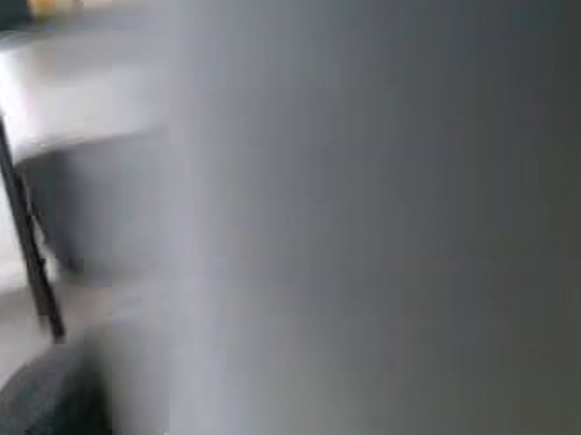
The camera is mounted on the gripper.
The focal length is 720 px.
range the surface at (4, 138) to the surface at (375, 157) - 93.1cm.
est. distance the surface at (59, 232) to the surface at (419, 163) - 89.1cm.
estimated depth of the surface at (9, 407) - 7.2cm.
the surface at (375, 157)-the surface at (4, 138) closer to camera - The surface at (375, 157).
the surface at (59, 232) distance from lens - 88.8cm.
camera-to-surface at (385, 261) distance - 4.6cm.
